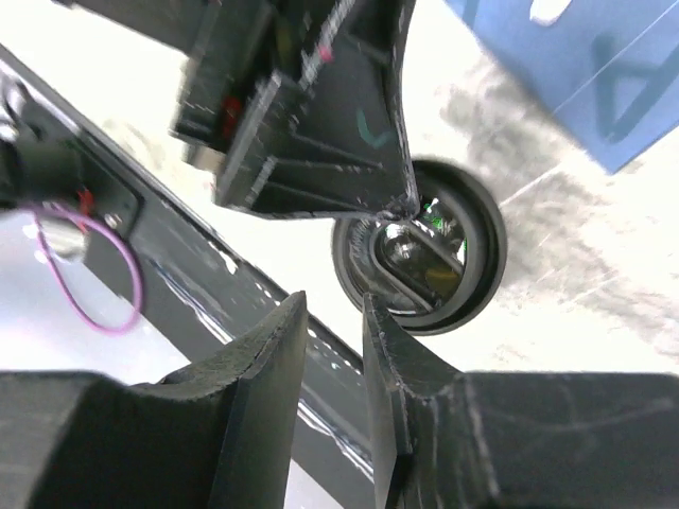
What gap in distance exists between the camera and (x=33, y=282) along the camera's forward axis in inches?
19.96

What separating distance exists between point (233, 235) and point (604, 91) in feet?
0.96

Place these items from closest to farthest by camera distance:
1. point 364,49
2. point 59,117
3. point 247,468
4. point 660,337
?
point 247,468, point 364,49, point 660,337, point 59,117

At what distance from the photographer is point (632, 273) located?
0.25m

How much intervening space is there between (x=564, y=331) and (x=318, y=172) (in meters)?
0.21

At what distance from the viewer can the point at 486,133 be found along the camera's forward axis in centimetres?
26.9

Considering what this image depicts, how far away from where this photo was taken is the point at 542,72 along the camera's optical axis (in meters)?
0.25

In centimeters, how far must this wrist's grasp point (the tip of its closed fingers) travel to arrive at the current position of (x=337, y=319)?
19.2

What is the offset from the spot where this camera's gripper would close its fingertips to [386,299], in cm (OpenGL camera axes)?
(2.4, -0.4, -5.3)

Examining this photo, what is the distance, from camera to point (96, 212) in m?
0.43

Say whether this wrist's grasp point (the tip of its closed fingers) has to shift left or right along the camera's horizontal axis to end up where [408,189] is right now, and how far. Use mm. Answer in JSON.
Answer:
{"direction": "right", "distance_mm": 29}

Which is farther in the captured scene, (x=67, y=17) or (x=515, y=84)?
(x=67, y=17)

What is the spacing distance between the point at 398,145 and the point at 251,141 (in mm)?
53

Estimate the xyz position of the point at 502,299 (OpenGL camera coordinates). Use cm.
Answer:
(10.5, -3.2, -28.1)

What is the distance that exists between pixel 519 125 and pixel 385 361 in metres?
0.22

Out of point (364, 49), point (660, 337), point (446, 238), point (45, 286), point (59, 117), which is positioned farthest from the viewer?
point (45, 286)

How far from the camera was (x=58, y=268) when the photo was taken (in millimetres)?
479

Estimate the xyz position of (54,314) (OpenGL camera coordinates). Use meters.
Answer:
(-0.353, -0.075, -0.498)

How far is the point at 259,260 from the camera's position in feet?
1.19

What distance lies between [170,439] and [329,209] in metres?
0.12

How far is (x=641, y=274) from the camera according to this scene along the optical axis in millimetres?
245

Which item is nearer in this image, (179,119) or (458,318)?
(179,119)

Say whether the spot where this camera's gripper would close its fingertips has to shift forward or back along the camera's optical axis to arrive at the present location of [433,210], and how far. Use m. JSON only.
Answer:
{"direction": "forward", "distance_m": 0.036}

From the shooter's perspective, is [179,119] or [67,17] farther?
[67,17]

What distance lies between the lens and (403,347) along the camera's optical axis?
96 mm

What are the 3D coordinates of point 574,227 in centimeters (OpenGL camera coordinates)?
(14.1, 1.5, -25.7)

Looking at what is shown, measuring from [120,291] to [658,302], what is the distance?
46.5 centimetres
